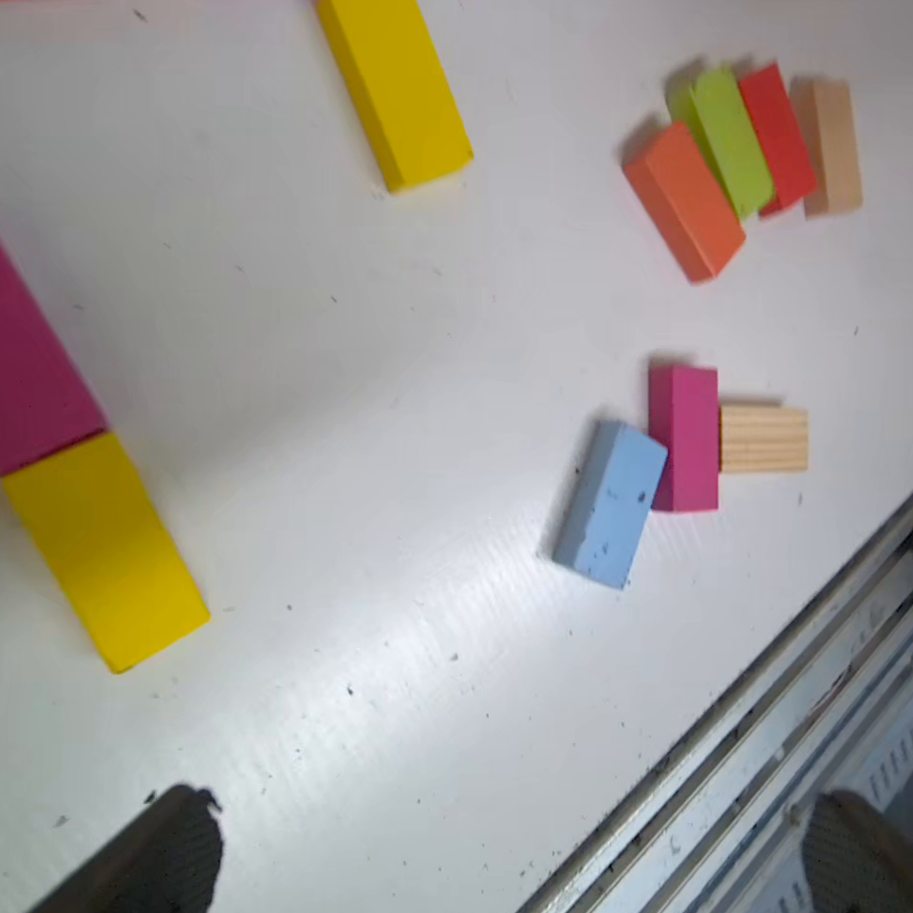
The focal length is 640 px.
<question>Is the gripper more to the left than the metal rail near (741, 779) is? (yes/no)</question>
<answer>yes</answer>
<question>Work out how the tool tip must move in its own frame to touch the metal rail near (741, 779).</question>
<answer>11.0 cm right, 18.1 cm down and 14.7 cm forward</answer>
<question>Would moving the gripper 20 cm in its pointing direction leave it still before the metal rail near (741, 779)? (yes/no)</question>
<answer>no</answer>
